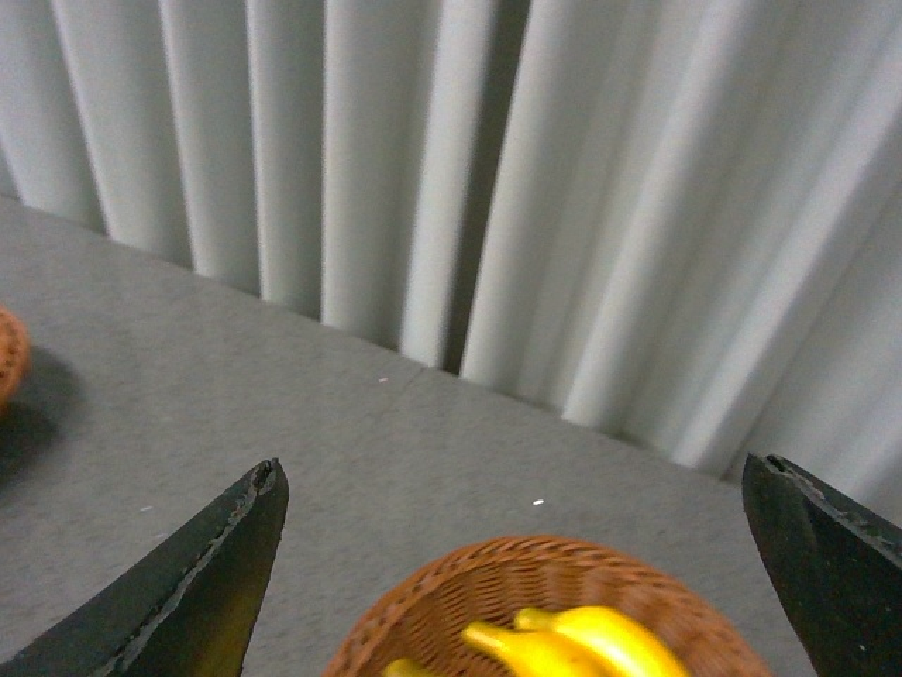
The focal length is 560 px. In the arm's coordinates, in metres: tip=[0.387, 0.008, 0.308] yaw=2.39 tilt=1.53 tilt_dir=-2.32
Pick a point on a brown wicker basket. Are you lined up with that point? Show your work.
Brown wicker basket: at (489, 578)
Spot straight below the gripper: below the picture
Offset right in the picture ≈ 0.045 m
Offset up in the picture ≈ 0.146 m
Picture right, in the arm's axes = (cos(yaw), sin(yaw)) = (cos(2.39), sin(2.39)) = (-0.731, 0.683)
Picture up, in the arm's axes = (-sin(yaw), cos(yaw)) = (-0.683, -0.731)
Move = offset right * picture right + offset up * picture up = 0.045 * (-0.731, 0.683) + 0.146 * (-0.683, -0.731) = (-0.133, -0.076) m
New position = tip + move = (0.387, 0.008) + (-0.133, -0.076) = (0.254, -0.068) m
Length of the move = sqrt((-0.133)^2 + (-0.076)^2) = 0.153 m
Lined up (within 0.02 m)? 0.153 >= 0.02, so no
